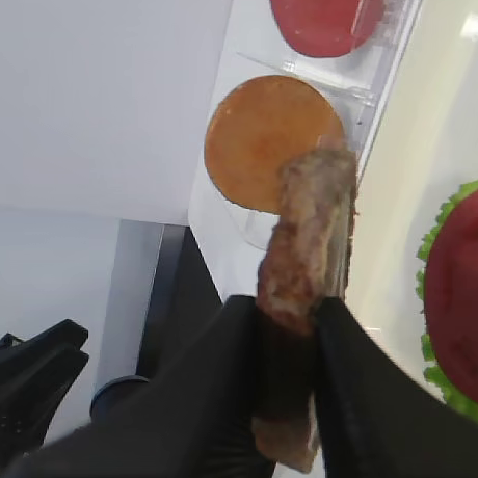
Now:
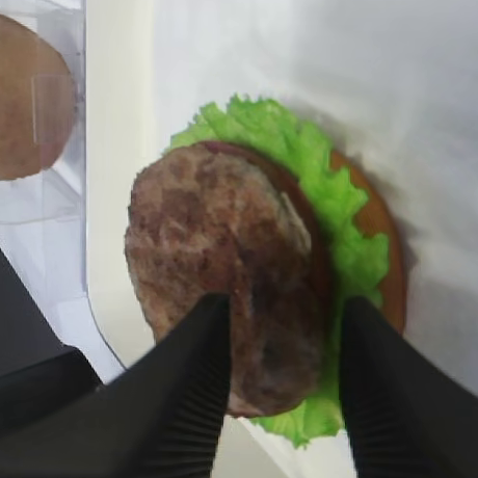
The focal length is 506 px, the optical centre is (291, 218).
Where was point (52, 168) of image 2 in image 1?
hidden
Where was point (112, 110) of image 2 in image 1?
[388, 166]
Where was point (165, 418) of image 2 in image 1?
on the gripper
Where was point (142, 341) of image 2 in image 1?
hidden
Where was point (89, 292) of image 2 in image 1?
hidden
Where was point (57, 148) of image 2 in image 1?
hidden
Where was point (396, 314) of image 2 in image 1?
out of view
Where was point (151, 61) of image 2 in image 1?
[434, 130]
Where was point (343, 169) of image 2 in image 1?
out of view
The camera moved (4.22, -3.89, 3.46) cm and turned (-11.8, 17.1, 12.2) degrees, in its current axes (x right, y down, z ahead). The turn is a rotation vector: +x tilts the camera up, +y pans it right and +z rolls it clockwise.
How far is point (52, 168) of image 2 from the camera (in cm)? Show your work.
Same point in image 1: hidden, so can't triangulate
Estimated depth: about 34.7 cm
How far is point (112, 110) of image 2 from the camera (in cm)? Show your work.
Same point in image 1: (388, 166)
Lens distortion: small
With the camera's turn undone = (388, 166) rotated by (11.8, -17.1, -12.2) degrees = (212, 54)
Parallax in x = 212 - 112 = 100 px
Pixels from centre = 212 - 291 = -79 px
Depth = (focal length * move right - pixels from centre * move ahead) / parallax = (506 * 4.22 - (-79) * 3.46) / 100 = (2135.32 - (-273.34)) / 100 = 2408.66 / 100 = 24.1 cm
